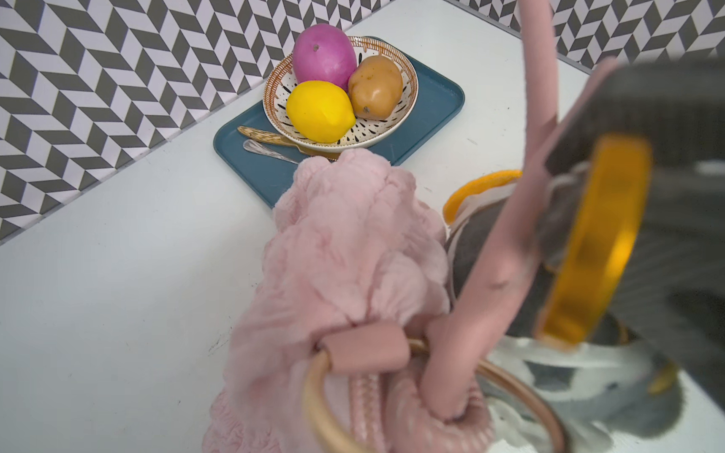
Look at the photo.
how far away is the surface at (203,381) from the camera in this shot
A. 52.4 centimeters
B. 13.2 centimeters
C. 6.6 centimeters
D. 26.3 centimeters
D.
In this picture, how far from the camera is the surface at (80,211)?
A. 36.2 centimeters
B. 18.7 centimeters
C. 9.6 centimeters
A.
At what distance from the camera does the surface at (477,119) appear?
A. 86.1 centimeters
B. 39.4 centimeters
B.
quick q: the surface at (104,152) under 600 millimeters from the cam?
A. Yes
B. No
A.
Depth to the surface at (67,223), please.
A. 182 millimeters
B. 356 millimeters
B.
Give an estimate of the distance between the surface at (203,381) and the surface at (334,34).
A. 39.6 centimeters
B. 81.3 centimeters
A.
